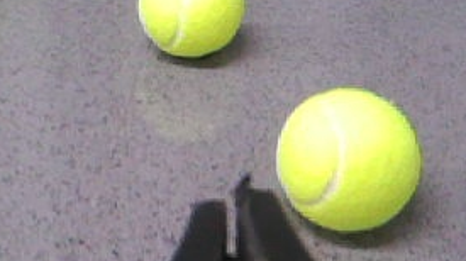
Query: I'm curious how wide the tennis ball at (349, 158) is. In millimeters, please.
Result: Close to 66 millimeters.
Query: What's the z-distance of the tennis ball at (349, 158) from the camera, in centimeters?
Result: Roughly 37.0 centimeters from the viewpoint.
